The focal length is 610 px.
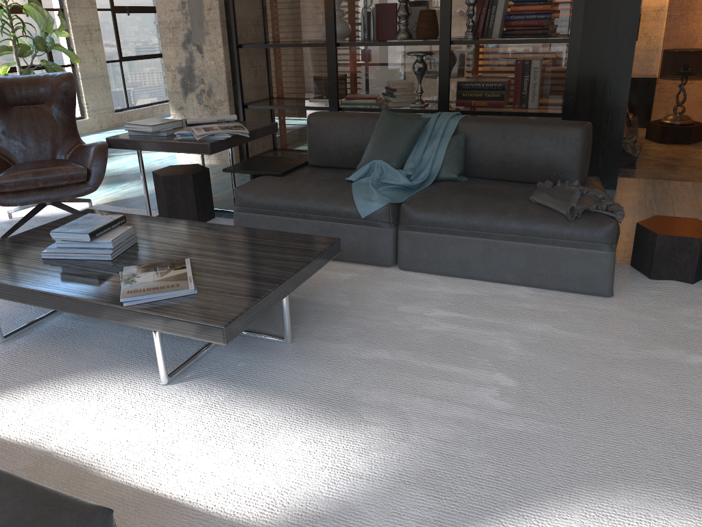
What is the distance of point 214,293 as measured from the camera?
219cm

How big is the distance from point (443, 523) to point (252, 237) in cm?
158

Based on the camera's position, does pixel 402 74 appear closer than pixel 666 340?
No

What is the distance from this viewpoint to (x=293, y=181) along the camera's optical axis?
341 centimetres

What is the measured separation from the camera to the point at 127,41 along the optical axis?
26.7ft

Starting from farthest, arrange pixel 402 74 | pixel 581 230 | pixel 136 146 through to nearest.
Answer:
1. pixel 402 74
2. pixel 136 146
3. pixel 581 230

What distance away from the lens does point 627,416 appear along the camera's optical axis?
6.39 feet

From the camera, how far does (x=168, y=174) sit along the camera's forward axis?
3828mm

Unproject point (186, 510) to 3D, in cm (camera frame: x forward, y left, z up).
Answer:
(164, 44, -66)

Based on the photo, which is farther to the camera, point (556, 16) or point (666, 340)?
point (556, 16)

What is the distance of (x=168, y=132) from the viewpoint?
12.7ft

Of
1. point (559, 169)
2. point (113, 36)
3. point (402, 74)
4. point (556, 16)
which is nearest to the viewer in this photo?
point (559, 169)

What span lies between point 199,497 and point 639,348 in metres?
1.70

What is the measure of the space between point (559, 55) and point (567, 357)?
3346 millimetres

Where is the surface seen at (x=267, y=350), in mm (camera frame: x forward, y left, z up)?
(2402, 329, -343)

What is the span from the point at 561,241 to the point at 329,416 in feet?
4.63

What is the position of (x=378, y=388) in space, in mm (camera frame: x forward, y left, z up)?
(2148, -98, -442)

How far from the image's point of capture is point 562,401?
80.0 inches

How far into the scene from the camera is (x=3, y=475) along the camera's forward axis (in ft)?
4.19

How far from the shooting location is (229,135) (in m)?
3.66

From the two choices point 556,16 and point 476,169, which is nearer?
point 476,169

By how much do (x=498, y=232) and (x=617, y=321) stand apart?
0.66 m

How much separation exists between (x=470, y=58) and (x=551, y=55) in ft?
2.14
